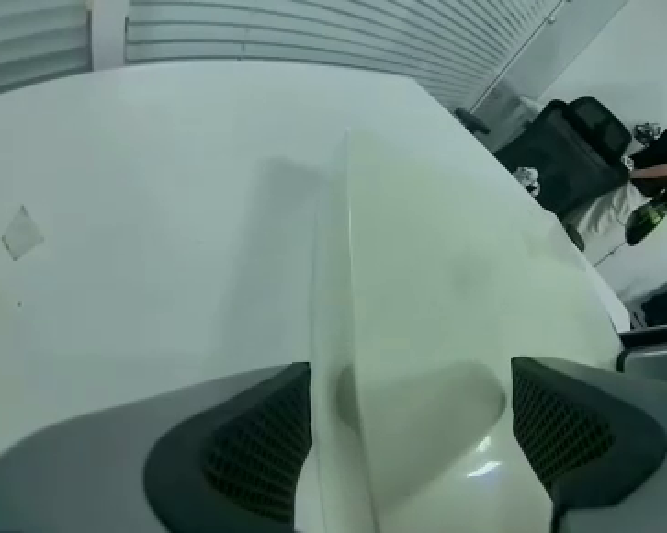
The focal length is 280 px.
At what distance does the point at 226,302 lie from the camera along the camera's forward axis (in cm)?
15.2

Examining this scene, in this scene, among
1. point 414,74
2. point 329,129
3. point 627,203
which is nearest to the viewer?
point 329,129

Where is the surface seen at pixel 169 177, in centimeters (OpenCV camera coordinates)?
(-11.2, -5.5, 17.6)

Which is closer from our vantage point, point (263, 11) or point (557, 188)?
point (263, 11)

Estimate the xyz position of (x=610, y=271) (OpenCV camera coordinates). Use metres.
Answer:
(2.267, 0.120, 1.576)

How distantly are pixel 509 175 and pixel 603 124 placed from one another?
3.268 ft

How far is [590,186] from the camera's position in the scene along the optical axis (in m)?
0.807

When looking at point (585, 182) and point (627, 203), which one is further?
point (627, 203)

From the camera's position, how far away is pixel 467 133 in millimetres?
401

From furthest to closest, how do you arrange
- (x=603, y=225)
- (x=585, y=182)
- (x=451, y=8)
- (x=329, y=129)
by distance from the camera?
(x=603, y=225)
(x=585, y=182)
(x=451, y=8)
(x=329, y=129)

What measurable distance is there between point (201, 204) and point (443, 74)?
29.41 inches

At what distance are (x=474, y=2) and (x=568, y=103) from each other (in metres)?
0.847

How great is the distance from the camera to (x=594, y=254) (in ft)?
5.344

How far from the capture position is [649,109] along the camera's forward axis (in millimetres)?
854

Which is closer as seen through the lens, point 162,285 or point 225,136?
point 162,285

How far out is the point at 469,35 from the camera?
493mm

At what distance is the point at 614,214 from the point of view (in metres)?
1.157

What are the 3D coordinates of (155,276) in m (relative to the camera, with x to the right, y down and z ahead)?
(-0.096, 0.007, 0.146)

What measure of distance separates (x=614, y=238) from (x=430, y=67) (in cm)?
217.0

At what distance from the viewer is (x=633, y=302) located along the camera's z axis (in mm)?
1534

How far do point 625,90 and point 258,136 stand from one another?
2.257 meters

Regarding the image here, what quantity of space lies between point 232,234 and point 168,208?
1.73 inches

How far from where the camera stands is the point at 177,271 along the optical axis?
151 mm
